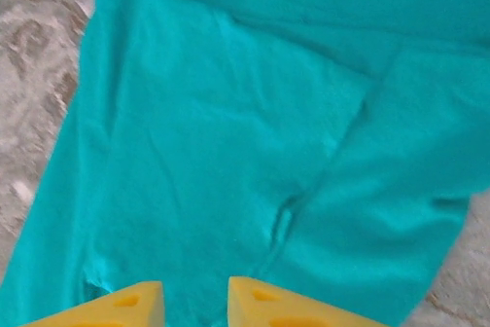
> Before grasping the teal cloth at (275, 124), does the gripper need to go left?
No
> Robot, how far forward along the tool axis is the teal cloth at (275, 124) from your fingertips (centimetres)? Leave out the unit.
11.0
